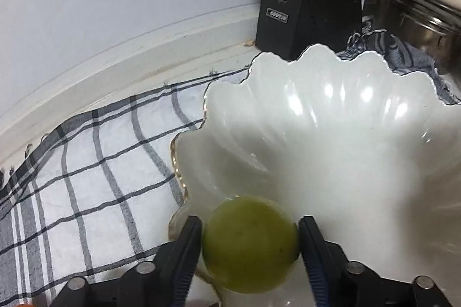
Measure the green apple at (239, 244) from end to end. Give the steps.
Actual span ~ 4.1 cm
Endpoints: (202, 244), (298, 244)
Span in the image = 298 - 202 = 96 px
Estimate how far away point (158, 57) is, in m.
0.31
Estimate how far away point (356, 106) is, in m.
0.24
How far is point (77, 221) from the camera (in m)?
0.19
